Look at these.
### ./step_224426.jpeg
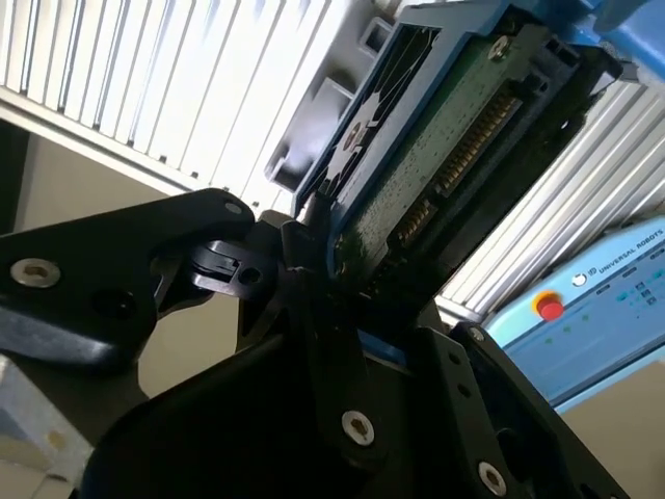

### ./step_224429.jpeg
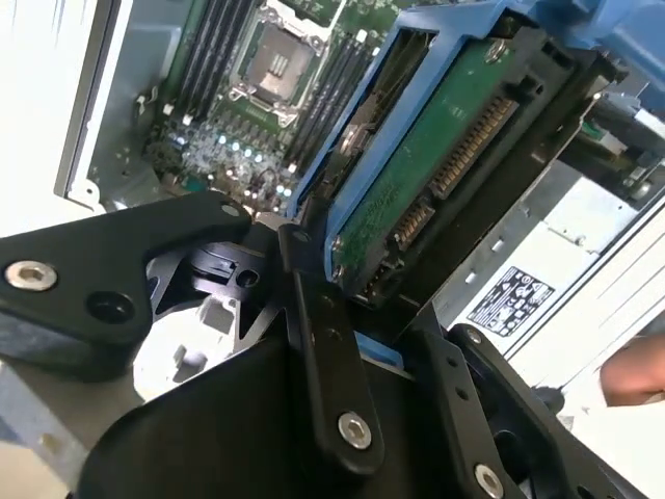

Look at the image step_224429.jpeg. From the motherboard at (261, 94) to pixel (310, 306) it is 38.3 cm.
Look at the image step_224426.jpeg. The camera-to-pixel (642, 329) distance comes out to 54.2 cm.
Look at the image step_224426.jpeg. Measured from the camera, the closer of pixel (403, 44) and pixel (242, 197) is pixel (403, 44).
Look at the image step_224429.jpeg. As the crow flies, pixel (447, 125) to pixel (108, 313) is 8.3 cm.
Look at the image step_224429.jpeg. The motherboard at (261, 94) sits 42.5 cm from the camera.
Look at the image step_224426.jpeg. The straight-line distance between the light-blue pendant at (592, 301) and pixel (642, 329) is 9.1 cm.
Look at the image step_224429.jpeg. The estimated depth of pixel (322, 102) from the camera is 42.7 cm.
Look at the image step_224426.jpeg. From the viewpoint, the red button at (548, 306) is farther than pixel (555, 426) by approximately 41.4 cm.
